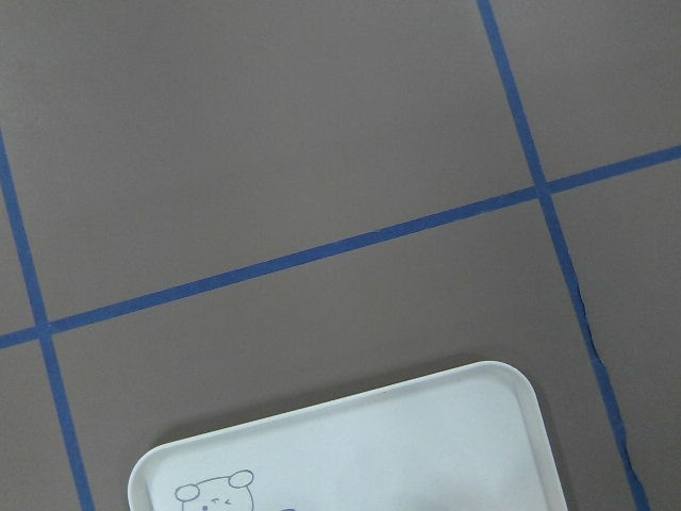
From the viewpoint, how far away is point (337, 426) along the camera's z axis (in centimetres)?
37.5

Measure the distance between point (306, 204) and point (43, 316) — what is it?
0.222m

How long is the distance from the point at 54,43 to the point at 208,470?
35.8 cm

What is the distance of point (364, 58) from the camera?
39.4 centimetres

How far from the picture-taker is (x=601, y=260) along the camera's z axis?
0.384 m

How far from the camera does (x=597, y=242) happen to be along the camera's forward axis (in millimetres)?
385

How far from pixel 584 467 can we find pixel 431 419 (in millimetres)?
122

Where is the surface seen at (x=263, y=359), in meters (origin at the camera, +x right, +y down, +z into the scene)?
(-0.060, 0.077, 0.380)

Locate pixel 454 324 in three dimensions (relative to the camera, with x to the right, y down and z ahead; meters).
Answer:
(0.088, 0.051, 0.381)

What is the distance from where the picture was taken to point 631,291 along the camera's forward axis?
0.382 meters

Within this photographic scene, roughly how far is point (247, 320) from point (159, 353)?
0.237 feet

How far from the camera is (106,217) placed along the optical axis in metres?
0.387

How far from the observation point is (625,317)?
38.1 centimetres

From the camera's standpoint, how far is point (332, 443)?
37.5cm

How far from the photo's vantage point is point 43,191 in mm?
389

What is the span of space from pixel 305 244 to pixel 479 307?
0.143 meters

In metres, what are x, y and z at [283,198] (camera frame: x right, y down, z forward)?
(-0.045, -0.047, 0.388)
